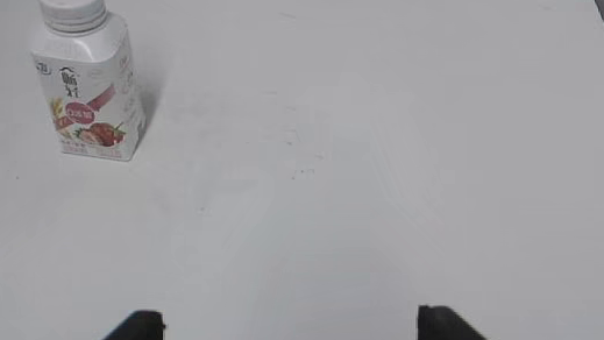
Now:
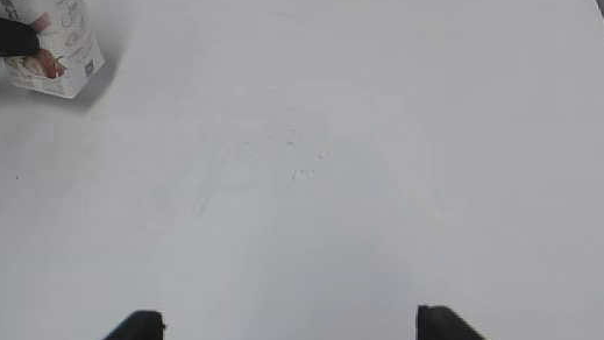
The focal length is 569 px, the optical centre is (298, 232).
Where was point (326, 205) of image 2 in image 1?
[326, 206]
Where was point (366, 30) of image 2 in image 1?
[365, 31]
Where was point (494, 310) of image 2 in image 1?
[493, 310]
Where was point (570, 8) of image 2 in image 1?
[569, 9]
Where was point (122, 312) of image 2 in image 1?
[123, 313]
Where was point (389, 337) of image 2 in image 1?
[389, 337]
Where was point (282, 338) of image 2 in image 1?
[282, 338]
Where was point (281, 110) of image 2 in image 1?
[281, 110]
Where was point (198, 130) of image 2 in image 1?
[198, 131]
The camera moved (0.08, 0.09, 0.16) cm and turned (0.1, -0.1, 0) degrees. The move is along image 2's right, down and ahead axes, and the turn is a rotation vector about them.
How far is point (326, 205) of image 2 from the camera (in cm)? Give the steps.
Match in image 1: (326, 206)
Lens distortion: small
Without the rotation = (326, 206) rotated by (-0.1, 0.1, 0) degrees = (327, 207)
Disparity in y = 207 - 205 = 2 px, too small to triangulate
Estimated depth ≈ 44.5 cm
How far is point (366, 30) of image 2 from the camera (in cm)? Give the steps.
Match in image 1: (365, 31)
Lens distortion: small
Without the rotation = (365, 31) rotated by (-0.1, 0.1, 0) degrees = (366, 32)
Disparity in y = 32 - 30 = 2 px, too small to triangulate
Estimated depth ≈ 58.0 cm
